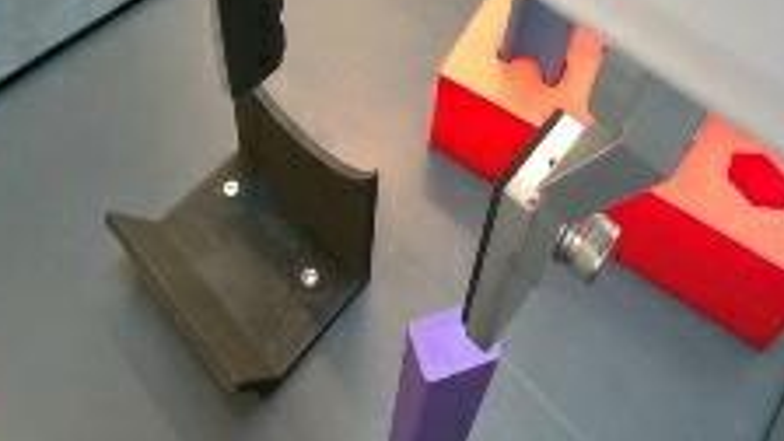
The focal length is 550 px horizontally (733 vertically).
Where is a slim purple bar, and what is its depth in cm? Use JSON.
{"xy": [442, 379], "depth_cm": 20.7}
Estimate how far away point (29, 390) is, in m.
0.314
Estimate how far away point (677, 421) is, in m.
0.305
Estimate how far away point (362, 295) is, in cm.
34.1
